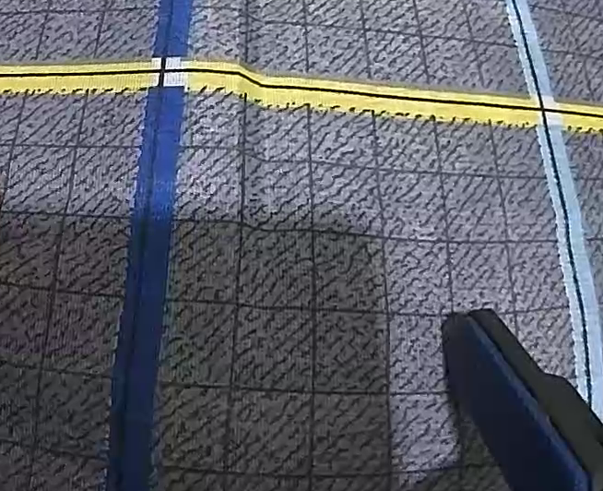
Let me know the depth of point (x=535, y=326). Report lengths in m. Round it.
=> about 0.13 metres
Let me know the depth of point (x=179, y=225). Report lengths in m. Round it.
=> about 0.12 metres
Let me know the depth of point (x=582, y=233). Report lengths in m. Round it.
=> about 0.13 metres
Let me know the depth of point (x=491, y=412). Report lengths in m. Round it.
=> about 0.10 metres
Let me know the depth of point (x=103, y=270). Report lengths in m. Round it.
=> about 0.11 metres
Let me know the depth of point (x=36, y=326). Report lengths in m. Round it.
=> about 0.11 metres
